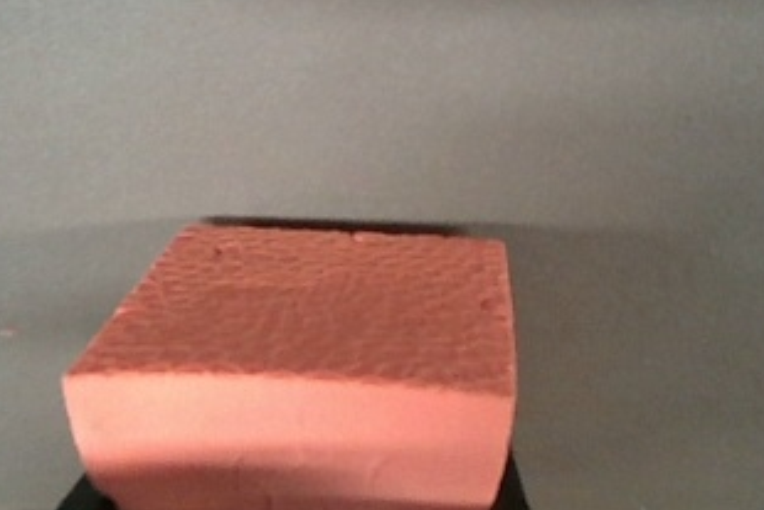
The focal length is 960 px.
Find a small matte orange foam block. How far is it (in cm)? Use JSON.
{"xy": [294, 405], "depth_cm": 12.2}
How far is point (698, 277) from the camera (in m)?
0.185
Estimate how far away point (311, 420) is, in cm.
12.3
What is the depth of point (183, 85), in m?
0.179
